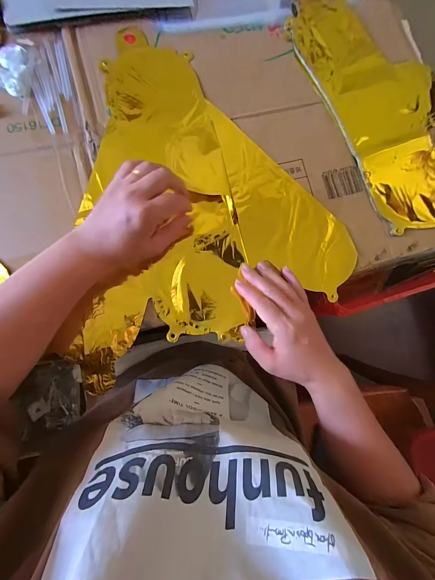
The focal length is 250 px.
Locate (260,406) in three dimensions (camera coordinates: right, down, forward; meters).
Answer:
(0.061, 0.165, 0.359)

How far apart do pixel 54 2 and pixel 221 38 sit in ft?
0.770

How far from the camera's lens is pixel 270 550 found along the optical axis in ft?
0.552

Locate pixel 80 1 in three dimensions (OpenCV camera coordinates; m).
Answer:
(-0.193, -0.406, 0.356)

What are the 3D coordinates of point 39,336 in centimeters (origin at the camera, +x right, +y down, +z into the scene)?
(-17.6, 4.6, 25.0)

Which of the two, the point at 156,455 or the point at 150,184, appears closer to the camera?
the point at 156,455

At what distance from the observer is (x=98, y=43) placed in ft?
1.139

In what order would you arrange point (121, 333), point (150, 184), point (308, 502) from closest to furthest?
point (308, 502)
point (150, 184)
point (121, 333)

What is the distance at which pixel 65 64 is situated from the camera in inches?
13.38

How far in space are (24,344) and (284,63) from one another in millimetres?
499

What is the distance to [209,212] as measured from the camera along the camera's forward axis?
1.082 feet

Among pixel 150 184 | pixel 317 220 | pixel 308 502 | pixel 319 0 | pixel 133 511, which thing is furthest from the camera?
pixel 319 0

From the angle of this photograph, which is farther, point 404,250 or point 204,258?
point 404,250

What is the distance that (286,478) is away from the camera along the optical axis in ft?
0.667

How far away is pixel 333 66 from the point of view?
0.373 meters

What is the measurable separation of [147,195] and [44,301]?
0.142m

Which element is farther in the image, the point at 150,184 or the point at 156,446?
the point at 150,184

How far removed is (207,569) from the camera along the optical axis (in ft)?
0.513

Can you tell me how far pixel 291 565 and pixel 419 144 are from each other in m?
0.509

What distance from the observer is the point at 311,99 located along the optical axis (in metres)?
0.369

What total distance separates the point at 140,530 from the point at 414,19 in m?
1.737

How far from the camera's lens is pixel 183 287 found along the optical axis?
0.315m

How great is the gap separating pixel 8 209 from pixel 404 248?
0.524 m
